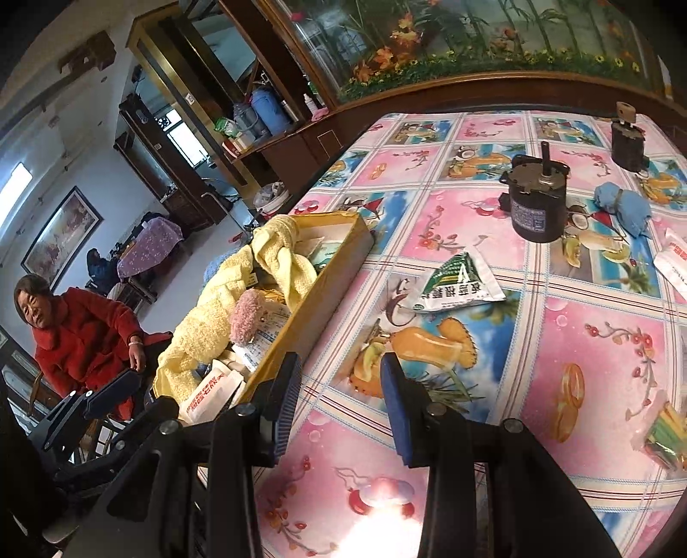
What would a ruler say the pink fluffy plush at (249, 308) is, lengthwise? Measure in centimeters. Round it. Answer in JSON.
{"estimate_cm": 5}

